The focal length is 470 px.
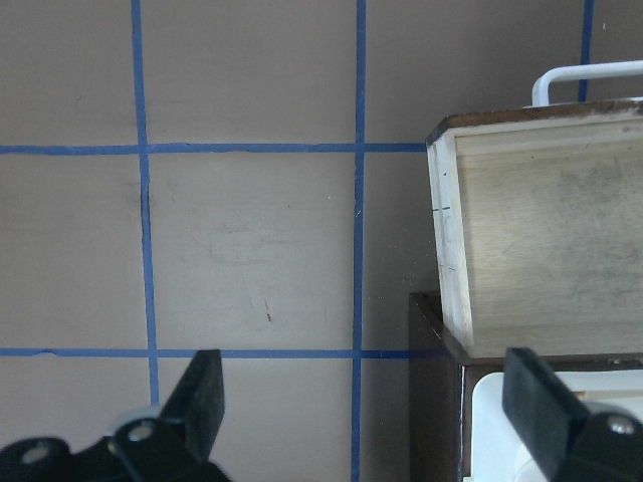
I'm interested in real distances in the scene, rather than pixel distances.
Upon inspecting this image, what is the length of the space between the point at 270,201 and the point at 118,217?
0.570 feet

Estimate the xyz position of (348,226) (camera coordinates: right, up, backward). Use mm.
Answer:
(21, 15, -528)

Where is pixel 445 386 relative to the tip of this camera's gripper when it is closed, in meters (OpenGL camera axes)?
(0.079, -0.076, -0.208)

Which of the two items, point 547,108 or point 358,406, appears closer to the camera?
point 547,108

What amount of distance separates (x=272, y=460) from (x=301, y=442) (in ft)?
0.14

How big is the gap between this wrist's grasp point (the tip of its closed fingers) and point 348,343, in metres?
0.39

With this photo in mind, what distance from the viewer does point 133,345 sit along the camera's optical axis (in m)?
0.55

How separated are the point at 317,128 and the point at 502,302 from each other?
264 mm

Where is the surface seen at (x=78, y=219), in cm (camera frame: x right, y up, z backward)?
(-28.4, 2.3, -53.0)

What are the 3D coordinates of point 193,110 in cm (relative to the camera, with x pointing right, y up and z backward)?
(-14.9, 14.1, -51.4)

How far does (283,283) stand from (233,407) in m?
0.16

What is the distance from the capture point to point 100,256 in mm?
535

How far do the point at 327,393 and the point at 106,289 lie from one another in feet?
0.92

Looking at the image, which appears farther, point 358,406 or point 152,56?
point 358,406

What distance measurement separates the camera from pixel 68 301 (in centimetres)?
54.3

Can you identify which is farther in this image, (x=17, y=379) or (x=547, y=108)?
(x=17, y=379)

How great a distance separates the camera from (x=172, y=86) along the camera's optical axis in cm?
51.1

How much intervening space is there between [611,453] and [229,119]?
48.8 centimetres

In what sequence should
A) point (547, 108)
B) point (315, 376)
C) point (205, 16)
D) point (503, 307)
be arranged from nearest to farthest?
point (547, 108)
point (503, 307)
point (205, 16)
point (315, 376)

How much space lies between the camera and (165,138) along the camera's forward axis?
0.52 metres

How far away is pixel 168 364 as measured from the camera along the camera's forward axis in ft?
1.80

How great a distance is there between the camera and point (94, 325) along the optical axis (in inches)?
21.49

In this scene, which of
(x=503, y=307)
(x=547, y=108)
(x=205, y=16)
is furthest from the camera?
(x=205, y=16)

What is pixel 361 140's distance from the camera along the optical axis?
1.693 feet

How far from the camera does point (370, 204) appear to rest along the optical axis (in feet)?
1.72

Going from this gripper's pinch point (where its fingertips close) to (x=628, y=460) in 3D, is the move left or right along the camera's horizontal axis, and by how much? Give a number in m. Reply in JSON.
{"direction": "right", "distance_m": 0.044}

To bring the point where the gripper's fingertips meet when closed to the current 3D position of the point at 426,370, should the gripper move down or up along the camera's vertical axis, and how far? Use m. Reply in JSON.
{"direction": "down", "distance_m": 0.085}
